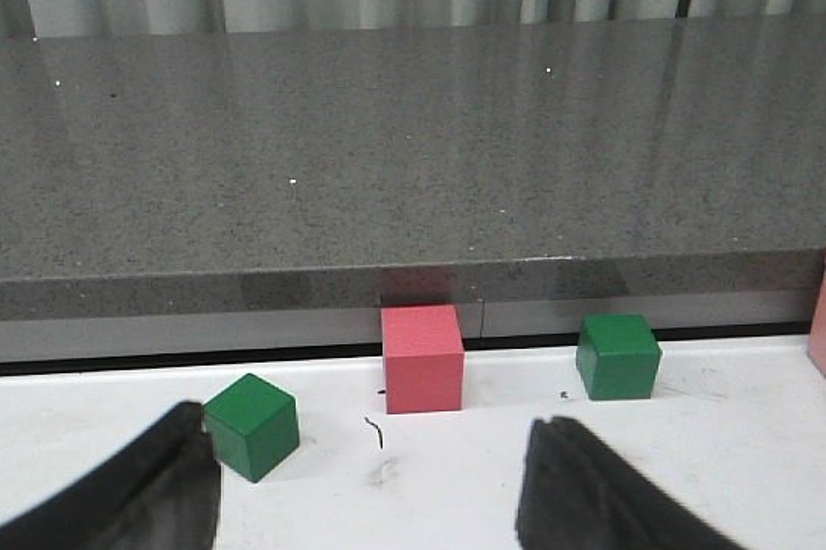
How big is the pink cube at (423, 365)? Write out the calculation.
True span ≈ 8.1 cm
Edges: (420, 307), (426, 411)
Span in pixels = √((426 − 420)² + (411 − 307)²) = 104 px
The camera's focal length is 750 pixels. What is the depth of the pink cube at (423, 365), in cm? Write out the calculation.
Distance = focal length × true span ÷ span in pixels = 750 × 8.1 ÷ 104 = 58.4 cm
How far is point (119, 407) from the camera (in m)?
0.598
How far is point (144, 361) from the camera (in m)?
0.644
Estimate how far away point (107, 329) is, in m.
0.618
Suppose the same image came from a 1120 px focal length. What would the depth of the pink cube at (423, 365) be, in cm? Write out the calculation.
Distance = focal length × true span ÷ span in pixels = 1120 × 8.1 ÷ 104 = 87.2 cm
